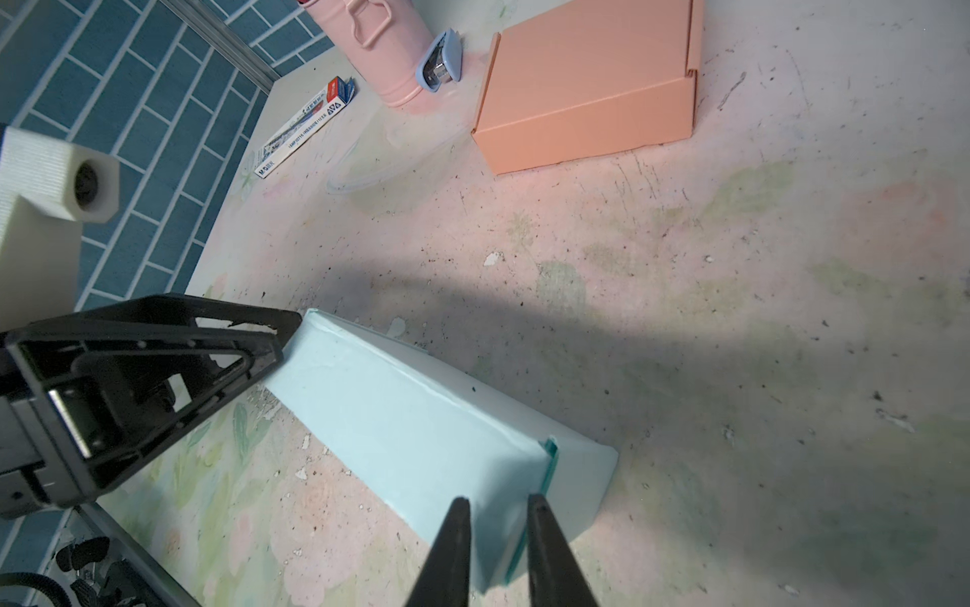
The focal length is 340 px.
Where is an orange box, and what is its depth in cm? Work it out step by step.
Position in the image: (591, 77)
Edge pixels: (479, 97), (699, 57)
Span in the image = sqrt((699 - 479)^2 + (97 - 57)^2) = 224 px
True span ≈ 15.2 cm
Depth = focal length * true span / span in the image = 340 * 15.2 / 224 = 23.1 cm
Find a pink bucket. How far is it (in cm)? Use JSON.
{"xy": [379, 30], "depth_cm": 34.2}
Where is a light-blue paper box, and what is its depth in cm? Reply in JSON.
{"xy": [432, 437], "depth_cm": 12.0}
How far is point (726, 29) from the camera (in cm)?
23.7
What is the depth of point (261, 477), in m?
0.321
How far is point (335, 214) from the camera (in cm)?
40.5
